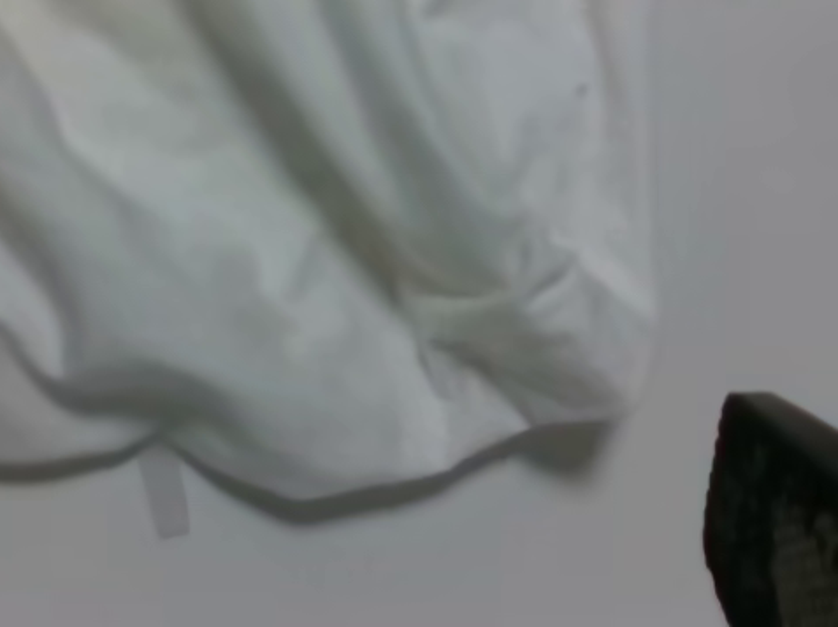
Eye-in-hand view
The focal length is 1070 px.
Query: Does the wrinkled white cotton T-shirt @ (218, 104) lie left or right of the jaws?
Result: Left.
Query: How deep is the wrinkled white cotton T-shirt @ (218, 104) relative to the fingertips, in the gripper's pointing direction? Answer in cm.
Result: 19 cm.
